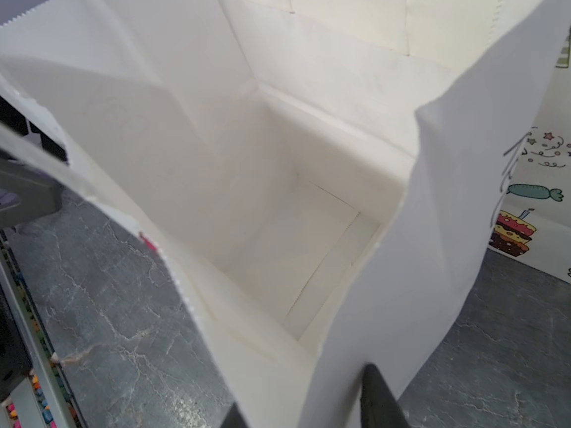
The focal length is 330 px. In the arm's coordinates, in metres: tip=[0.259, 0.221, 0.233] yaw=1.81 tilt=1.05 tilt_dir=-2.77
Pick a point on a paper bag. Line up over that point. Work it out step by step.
Paper bag: at (284, 84)
Going straight down, the gripper lands at: (370, 413)
Gap right in the picture: about -0.033 m
Gap up in the picture: about 0.182 m
Picture right, in the arm's axes = (cos(yaw), sin(yaw)) = (cos(1.81), sin(1.81)) = (-0.237, 0.972)
Picture up, in the arm's axes = (-sin(yaw), cos(yaw)) = (-0.972, -0.237)
Move = gap right * picture right + gap up * picture up = -0.033 * (-0.237, 0.972) + 0.182 * (-0.972, -0.237) = (-0.169, -0.075) m
Goal = tip + move = (0.259, 0.221) + (-0.169, -0.075) = (0.090, 0.146) m
Distance to move = sqrt((-0.169)^2 + (-0.075)^2) = 0.185 m
Lined up already (within 0.02 m)? 0.185 >= 0.02, so no
